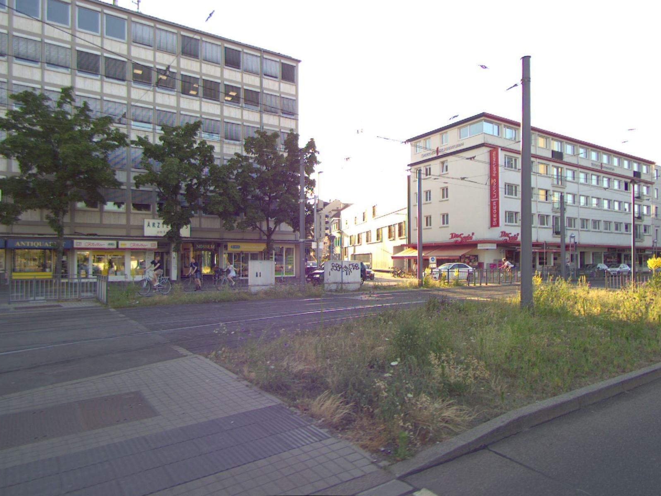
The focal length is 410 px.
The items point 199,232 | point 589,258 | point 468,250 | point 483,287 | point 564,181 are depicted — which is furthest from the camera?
point 589,258

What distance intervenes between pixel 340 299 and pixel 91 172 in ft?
56.8

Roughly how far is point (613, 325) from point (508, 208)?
3826cm

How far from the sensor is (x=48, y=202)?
2354 centimetres

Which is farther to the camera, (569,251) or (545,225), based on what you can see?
(545,225)

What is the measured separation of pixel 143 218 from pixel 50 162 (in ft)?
22.4

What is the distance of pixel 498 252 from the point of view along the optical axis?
42791 mm

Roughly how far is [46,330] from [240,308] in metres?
5.06

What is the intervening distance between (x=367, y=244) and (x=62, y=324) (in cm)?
5949

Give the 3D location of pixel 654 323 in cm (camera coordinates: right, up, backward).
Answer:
(632, -143, -821)

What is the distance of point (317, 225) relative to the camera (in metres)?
18.5

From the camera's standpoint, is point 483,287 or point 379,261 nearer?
point 483,287

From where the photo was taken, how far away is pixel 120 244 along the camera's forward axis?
28.2 m

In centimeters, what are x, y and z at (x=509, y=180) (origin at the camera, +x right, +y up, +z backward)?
(1897, 690, -4408)

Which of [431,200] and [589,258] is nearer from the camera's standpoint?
[431,200]

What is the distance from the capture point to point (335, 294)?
17.3 metres

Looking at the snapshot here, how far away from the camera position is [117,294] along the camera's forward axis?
13.6 metres

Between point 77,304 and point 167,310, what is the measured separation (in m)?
3.54

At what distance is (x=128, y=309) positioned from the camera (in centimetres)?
1208

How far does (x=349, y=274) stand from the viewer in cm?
2081

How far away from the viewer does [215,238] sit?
105ft

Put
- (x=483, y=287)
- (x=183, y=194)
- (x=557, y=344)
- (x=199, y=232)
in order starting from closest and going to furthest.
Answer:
(x=557, y=344) < (x=483, y=287) < (x=183, y=194) < (x=199, y=232)

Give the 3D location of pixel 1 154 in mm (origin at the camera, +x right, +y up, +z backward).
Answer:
(-21524, 5852, -25803)
